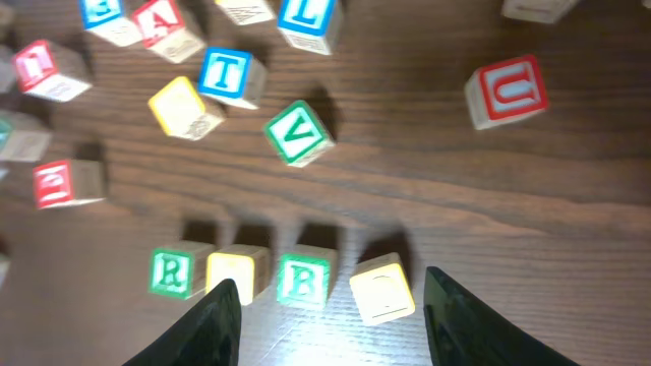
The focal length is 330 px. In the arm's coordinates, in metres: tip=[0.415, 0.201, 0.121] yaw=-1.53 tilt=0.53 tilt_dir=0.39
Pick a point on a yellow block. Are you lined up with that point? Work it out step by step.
Yellow block: at (378, 281)
Spot straight below the gripper: (361, 246)
Gap right in the picture ≈ 0.013 m
Gap up in the picture ≈ -0.016 m
Picture right, in the arm's axes = (cos(yaw), sin(yaw)) = (cos(-1.53), sin(-1.53)) = (0.041, -0.999)
Picture up, in the arm's axes = (-sin(yaw), cos(yaw)) = (0.999, 0.041)
Move = gap right × picture right + gap up × picture up = 0.013 × (0.041, -0.999) + (-0.016) × (0.999, 0.041) = (-0.015, -0.014) m
Goal = tip + move = (0.415, 0.201) + (-0.015, -0.014) = (0.400, 0.187) m
Length of the move = √((-0.015)² + (-0.014)²) = 0.021 m
Lined up (within 0.02 m)? 0.021 ≥ 0.02, so no
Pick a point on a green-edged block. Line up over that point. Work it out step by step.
Green-edged block: at (173, 262)
Spot straight below the gripper: (361, 246)
Gap right in the picture ≈ -0.120 m
Gap up in the picture ≈ -0.011 m
Picture right, in the arm's axes = (cos(yaw), sin(yaw)) = (cos(-1.53), sin(-1.53)) = (0.041, -0.999)
Picture up, in the arm's axes = (-sin(yaw), cos(yaw)) = (0.999, 0.041)
Move = gap right × picture right + gap up × picture up = -0.120 × (0.041, -0.999) + (-0.011) × (0.999, 0.041) = (-0.016, 0.119) m
Goal = tip + move = (0.415, 0.201) + (-0.016, 0.119) = (0.399, 0.320) m
Length of the move = √((-0.016)² + 0.119²) = 0.120 m
Already lined up (within 0.02 m)? 0.120 ≥ 0.02, so no
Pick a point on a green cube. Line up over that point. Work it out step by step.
Green cube: at (299, 137)
Spot straight below the gripper: (361, 246)
Gap right in the picture ≈ -0.033 m
Gap up in the picture ≈ 0.067 m
Picture right, in the arm's axes = (cos(yaw), sin(yaw)) = (cos(-1.53), sin(-1.53)) = (0.041, -0.999)
Picture up, in the arm's axes = (-sin(yaw), cos(yaw)) = (0.999, 0.041)
Move = gap right × picture right + gap up × picture up = -0.033 × (0.041, -0.999) + 0.067 × (0.999, 0.041) = (0.066, 0.036) m
Goal = tip + move = (0.415, 0.201) + (0.066, 0.036) = (0.481, 0.237) m
Length of the move = √(0.066² + 0.036²) = 0.075 m
Already lined up (within 0.02 m)? 0.075 ≥ 0.02, so no
